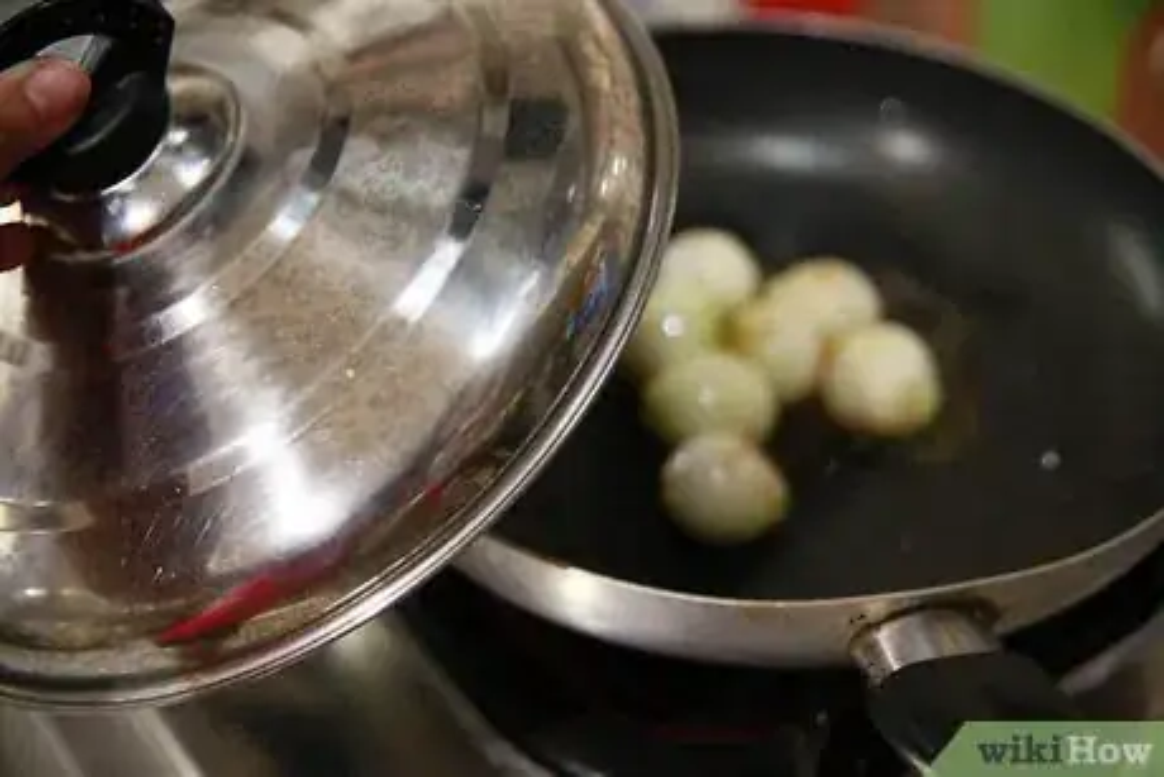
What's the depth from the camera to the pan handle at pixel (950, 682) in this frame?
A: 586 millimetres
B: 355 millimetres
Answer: A
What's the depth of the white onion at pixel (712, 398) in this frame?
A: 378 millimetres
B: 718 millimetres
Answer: B
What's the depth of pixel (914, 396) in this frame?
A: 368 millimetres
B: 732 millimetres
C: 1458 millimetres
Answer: B
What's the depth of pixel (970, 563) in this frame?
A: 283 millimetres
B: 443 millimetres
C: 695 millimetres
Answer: C
